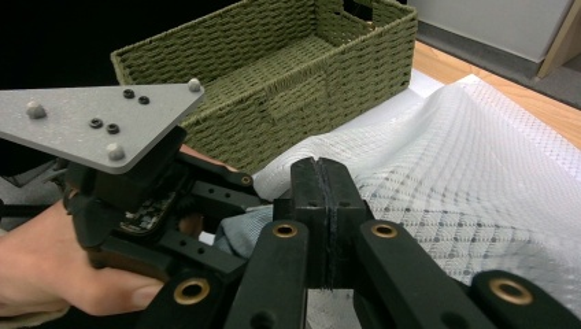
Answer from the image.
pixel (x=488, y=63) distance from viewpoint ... 53.0 in.
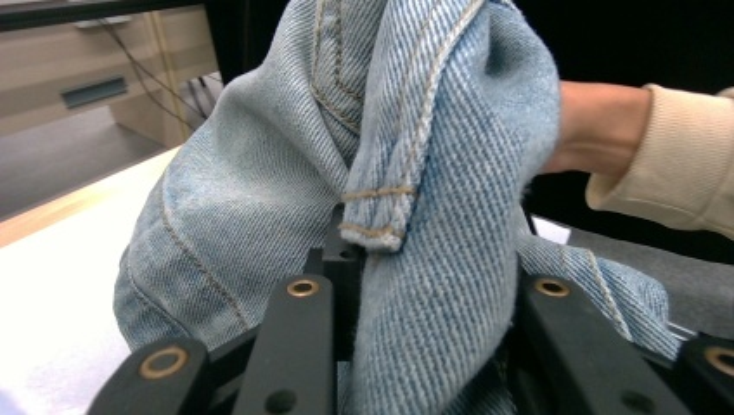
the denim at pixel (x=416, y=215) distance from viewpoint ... 2.8 in.
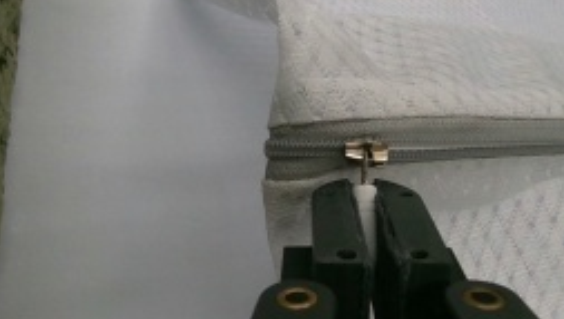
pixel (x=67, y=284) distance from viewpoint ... 4.9 in.
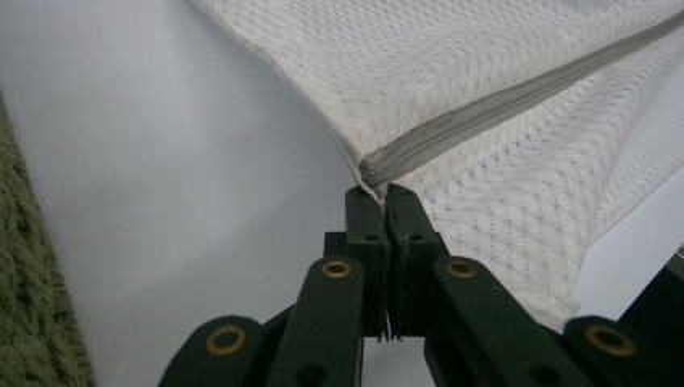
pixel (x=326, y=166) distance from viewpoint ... 6.1 in.
